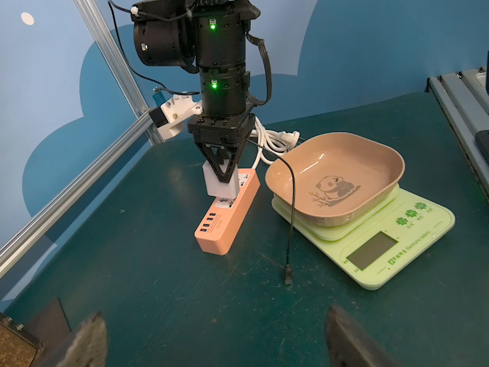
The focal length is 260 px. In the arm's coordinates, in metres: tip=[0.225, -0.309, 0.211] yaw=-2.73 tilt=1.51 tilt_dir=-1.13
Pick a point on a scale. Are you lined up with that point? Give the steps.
Scale: at (371, 234)
Spot straight below the gripper: below the image
Error right in the image ≈ 0.121 m
Error up in the image ≈ 0.161 m
Image right, in the arm's axes = (cos(yaw), sin(yaw)) = (cos(-2.73), sin(-2.73)) = (-0.916, -0.400)
Image up, in the arm's axes = (-sin(yaw), cos(yaw)) = (0.400, -0.916)
Move = error right * image right + error up * image up = 0.121 * (-0.916, -0.400) + 0.161 * (0.400, -0.916) = (-0.046, -0.196) m
Goal = tip + move = (0.225, -0.309) + (-0.046, -0.196) = (0.179, -0.505) m
Distance to move = sqrt((-0.046)^2 + (-0.196)^2) = 0.201 m
Lined up (within 0.02 m)? 0.201 >= 0.02, so no
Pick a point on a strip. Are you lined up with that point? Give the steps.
Strip: at (219, 236)
Spot straight below the gripper: below the image
Error right in the image ≈ -0.057 m
Error up in the image ≈ 0.207 m
Image right, in the arm's axes = (cos(yaw), sin(yaw)) = (cos(-2.73), sin(-2.73)) = (-0.916, -0.400)
Image up, in the arm's axes = (-sin(yaw), cos(yaw)) = (0.400, -0.916)
Move = error right * image right + error up * image up = -0.057 * (-0.916, -0.400) + 0.207 * (0.400, -0.916) = (0.135, -0.167) m
Goal = tip + move = (0.225, -0.309) + (0.135, -0.167) = (0.360, -0.476) m
Distance to move = sqrt(0.135^2 + (-0.167)^2) = 0.215 m
Lined up (within 0.02 m)? 0.215 >= 0.02, so no
